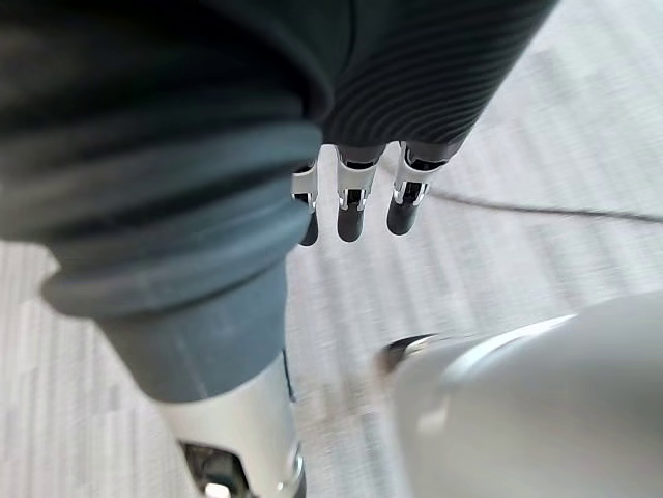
### Give me the range from the camera to point column 586, row 113. Give it in inches. Digits only.
19.7

### How far away from the viewer does point column 68, row 375 sit? Give it in inches. Digits only.
31.0

### Is point column 597, row 411 nearer to the point the photo was taken from than point column 457, row 275?
yep

